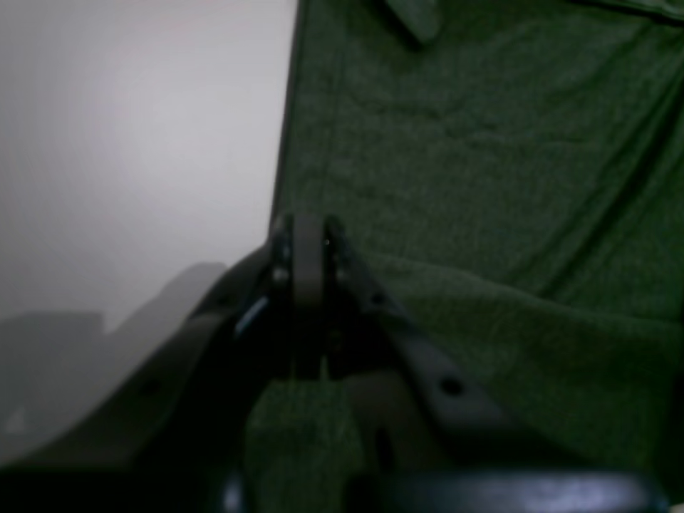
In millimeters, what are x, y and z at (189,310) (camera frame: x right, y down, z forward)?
(-72, 25, 175)

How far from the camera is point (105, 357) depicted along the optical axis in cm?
16.7

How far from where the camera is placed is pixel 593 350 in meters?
0.22

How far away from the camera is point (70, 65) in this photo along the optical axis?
158 mm

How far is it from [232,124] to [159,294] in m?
0.09

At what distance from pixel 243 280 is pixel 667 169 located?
25.2cm

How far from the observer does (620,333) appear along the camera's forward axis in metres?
0.22

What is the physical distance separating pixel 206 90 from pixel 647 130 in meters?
0.23

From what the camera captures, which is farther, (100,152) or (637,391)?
(637,391)

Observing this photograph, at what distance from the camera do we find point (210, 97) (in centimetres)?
17.2

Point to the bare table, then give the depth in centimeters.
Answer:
(55, 142), 15.8 centimeters

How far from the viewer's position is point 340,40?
0.18 metres

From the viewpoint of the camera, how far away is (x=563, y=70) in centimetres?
21.4

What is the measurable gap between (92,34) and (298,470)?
8.76 inches

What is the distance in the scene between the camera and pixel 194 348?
0.07 meters

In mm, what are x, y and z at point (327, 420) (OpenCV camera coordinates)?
(-8, 82, 191)

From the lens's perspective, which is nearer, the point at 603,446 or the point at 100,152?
the point at 100,152

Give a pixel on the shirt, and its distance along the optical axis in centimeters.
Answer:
(518, 177), 21.1 centimeters
